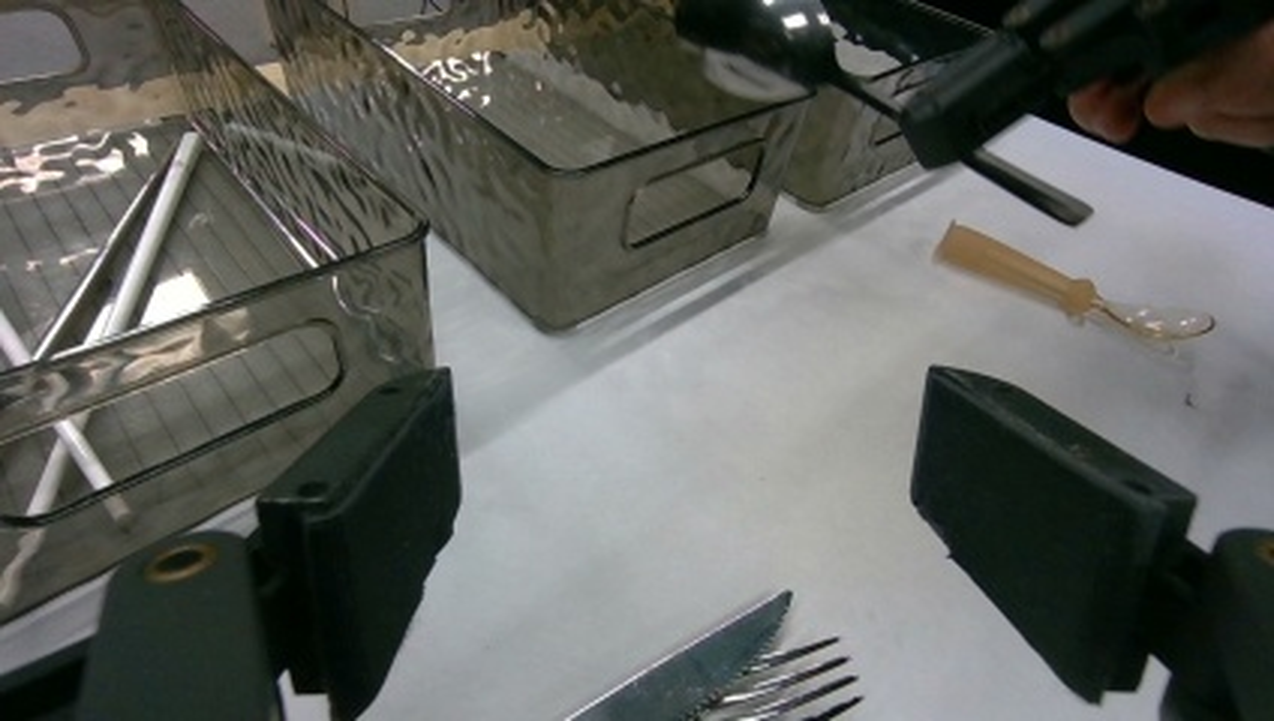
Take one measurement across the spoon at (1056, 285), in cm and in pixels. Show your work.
True size ≈ 13.2 cm
Edges: (939, 243), (1196, 336)
Size in pixels = √((1196 − 939)² + (336 − 243)²) = 273 px
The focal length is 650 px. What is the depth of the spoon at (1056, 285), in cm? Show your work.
Distance from the camera = focal length × true size / size in pixels = 650 × 13.2 / 273 = 31.4 cm
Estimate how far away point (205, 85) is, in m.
0.301
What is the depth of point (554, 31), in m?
0.415
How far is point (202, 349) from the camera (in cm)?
16.0
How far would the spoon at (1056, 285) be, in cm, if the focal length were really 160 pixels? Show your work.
Distance from the camera = focal length × true size / size in pixels = 160 × 13.2 / 273 = 7.7 cm
